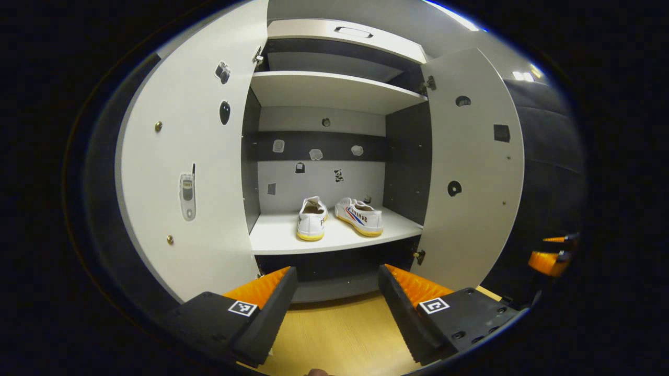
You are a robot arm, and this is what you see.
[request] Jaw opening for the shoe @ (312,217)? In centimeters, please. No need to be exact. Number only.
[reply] 6
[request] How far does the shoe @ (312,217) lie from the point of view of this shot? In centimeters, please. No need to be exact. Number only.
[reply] 37
